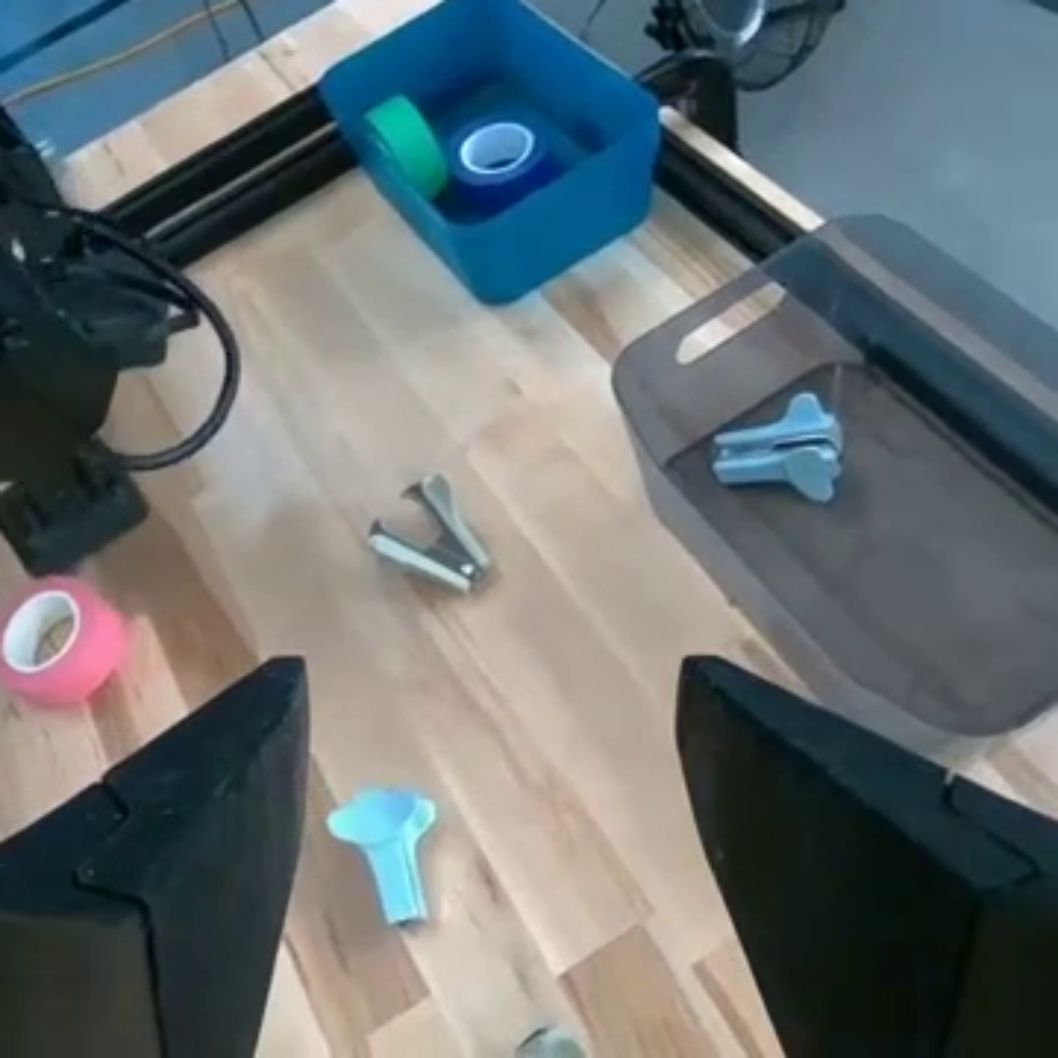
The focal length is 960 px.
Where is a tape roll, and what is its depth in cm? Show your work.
Pixel: (57, 636)
Opposite edges: (12, 690), (101, 600)
Size in the image = √((101 − 12)² + (690 − 600)²) = 127 px
Actual size ≈ 5.9 cm
Depth = focal length × actual size ÷ size in the image = 960 × 5.9 ÷ 127 = 44.6 cm
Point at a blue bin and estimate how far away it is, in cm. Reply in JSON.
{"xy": [474, 60], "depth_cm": 60.8}
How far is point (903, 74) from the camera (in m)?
1.74
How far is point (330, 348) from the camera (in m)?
0.55
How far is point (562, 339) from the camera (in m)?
0.51
